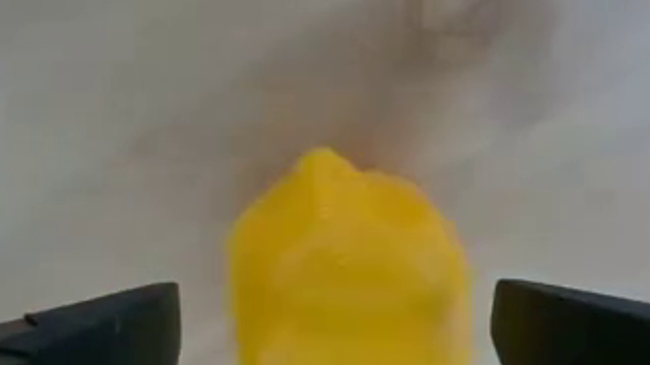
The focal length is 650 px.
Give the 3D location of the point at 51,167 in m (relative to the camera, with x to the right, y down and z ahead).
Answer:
(-0.059, -0.003, 0.135)

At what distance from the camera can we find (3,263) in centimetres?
14.2

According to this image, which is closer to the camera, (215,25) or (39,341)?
(39,341)

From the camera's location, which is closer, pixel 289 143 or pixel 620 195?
pixel 289 143

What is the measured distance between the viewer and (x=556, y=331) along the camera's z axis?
9.5 cm

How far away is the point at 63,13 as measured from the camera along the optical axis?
12.1 centimetres

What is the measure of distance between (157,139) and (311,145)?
0.034 meters

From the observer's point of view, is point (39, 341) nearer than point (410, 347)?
Yes

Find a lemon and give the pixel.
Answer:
[346, 303]

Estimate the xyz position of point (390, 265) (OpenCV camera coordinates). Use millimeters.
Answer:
(11, 14, 111)

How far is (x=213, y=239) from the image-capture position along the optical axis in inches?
5.94

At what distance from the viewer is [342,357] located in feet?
0.375

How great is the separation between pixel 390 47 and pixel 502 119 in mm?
33

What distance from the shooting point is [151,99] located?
0.133 metres

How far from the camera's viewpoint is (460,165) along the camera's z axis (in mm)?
155

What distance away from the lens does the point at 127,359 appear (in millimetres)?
84

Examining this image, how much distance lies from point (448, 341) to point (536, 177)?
59mm

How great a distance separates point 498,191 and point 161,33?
0.087 m
